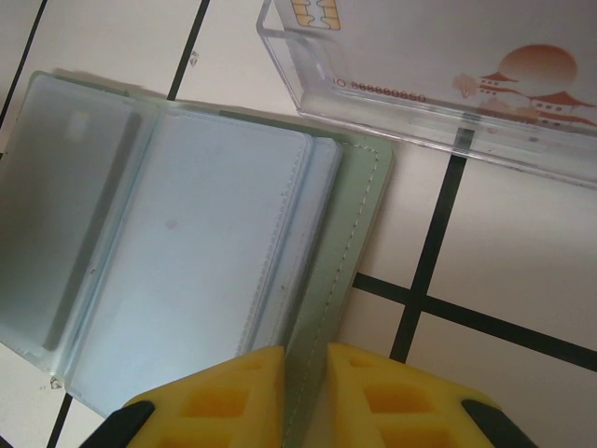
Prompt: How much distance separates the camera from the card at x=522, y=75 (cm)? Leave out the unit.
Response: 6.9

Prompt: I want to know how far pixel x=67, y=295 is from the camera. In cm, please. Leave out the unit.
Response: 12.3

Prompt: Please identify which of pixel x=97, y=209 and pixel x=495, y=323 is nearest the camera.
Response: pixel x=495, y=323

